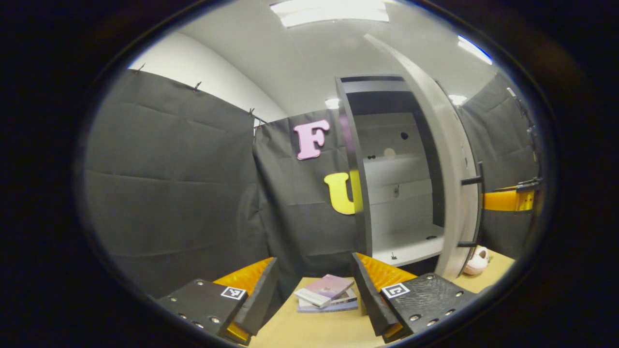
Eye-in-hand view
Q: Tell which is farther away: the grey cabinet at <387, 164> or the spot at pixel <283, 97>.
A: That would be the spot at pixel <283, 97>.
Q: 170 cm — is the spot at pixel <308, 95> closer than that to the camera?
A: no
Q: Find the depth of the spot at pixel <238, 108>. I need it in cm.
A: Looks like 109.8 cm.
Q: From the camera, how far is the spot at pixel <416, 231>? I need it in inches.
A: About 20.4 in.
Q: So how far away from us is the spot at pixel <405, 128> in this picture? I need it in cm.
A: Maybe 61.4 cm.
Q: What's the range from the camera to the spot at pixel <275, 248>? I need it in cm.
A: 100.6 cm, roughly.
